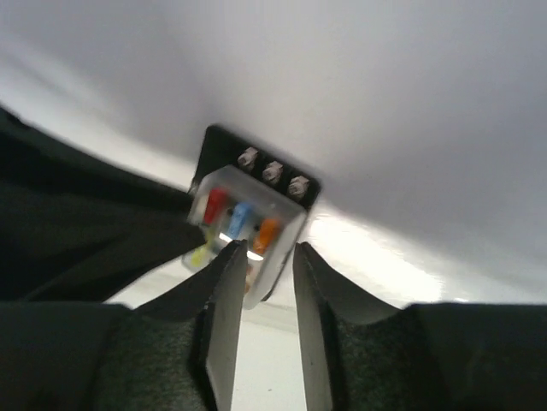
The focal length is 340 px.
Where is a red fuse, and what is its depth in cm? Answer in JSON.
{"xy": [217, 196], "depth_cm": 16.4}
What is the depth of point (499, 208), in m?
0.134
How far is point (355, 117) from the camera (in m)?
0.147
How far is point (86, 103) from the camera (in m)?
0.221
